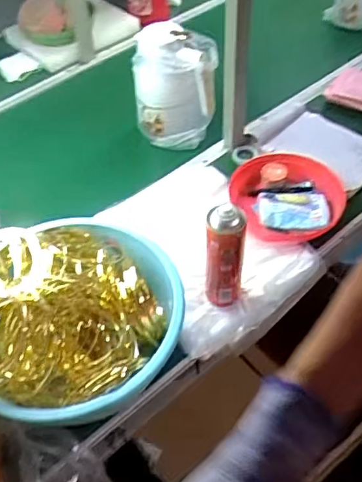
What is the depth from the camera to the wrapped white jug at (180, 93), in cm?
120.3
